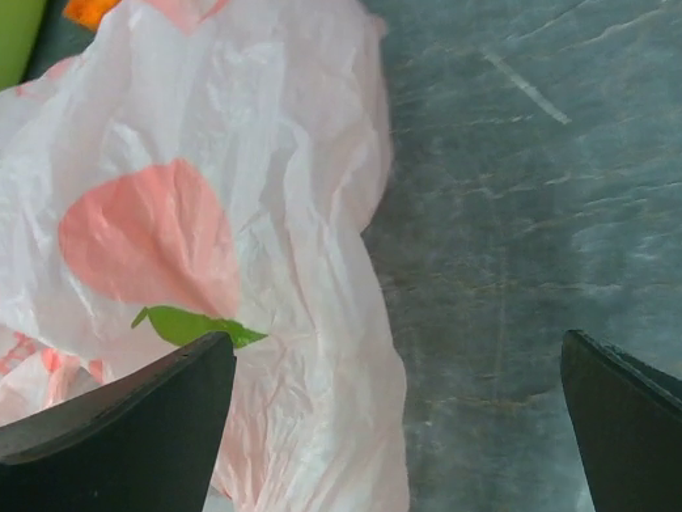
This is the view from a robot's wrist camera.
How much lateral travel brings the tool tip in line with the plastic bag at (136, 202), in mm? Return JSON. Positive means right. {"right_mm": -89}
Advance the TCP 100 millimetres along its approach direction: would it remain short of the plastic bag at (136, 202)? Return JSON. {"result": false}
